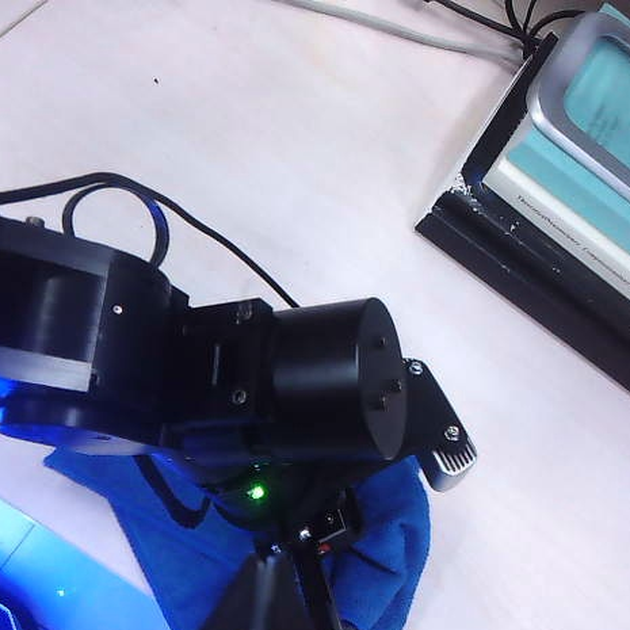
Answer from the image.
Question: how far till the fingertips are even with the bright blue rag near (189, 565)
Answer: about 17.2 cm

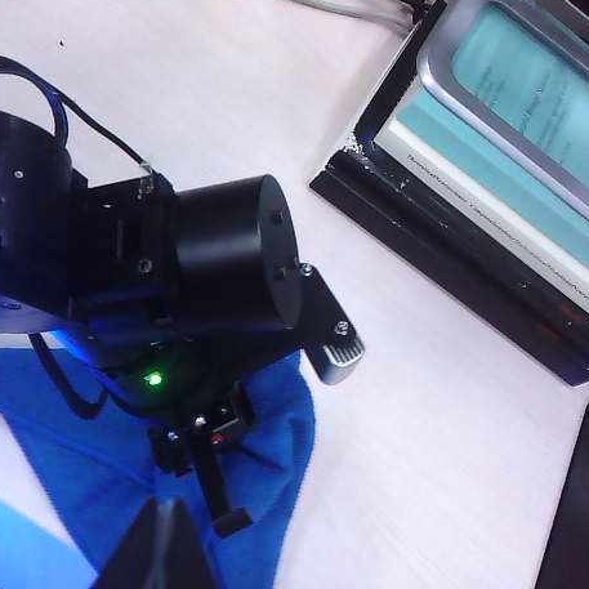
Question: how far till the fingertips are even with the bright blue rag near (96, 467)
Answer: about 18.8 cm

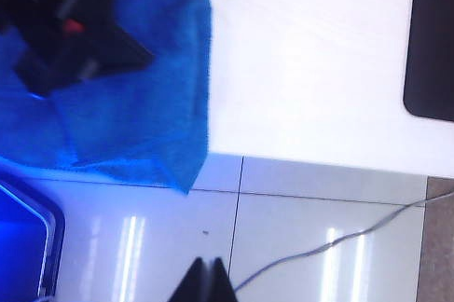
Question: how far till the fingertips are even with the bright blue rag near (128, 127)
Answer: about 16.6 cm

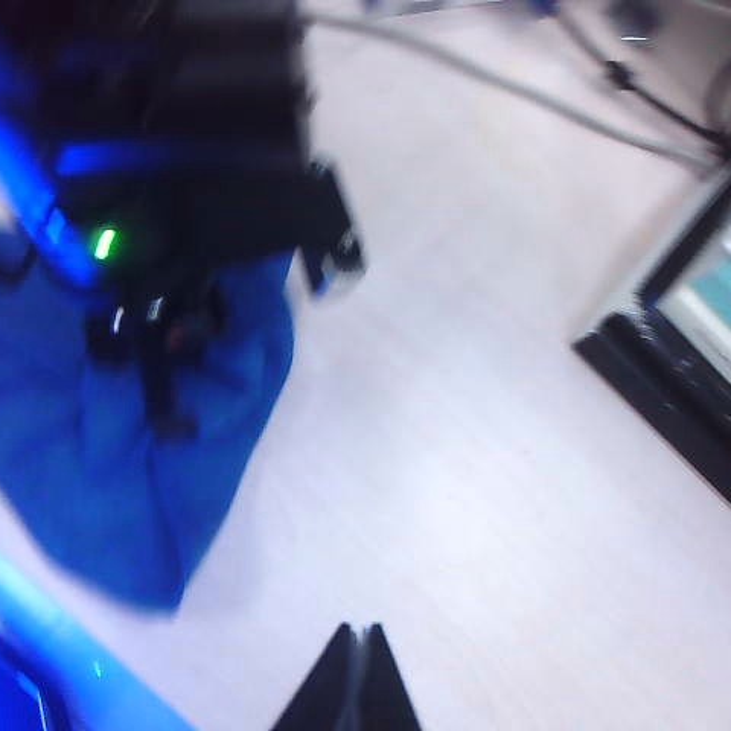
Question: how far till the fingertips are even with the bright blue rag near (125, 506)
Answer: about 19.6 cm

